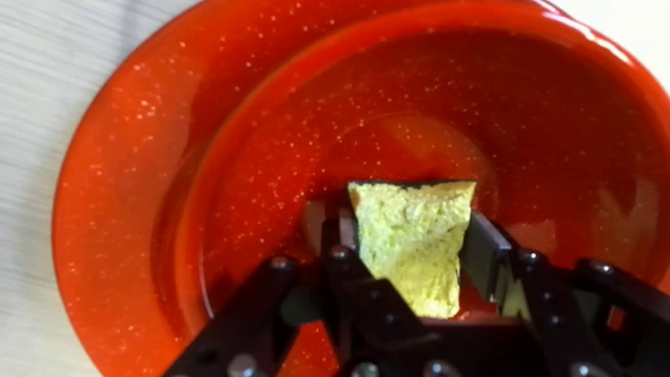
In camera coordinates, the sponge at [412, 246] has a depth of 15 centimeters.
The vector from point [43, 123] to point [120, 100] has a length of 4 centimeters.
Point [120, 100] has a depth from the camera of 15 centimeters.
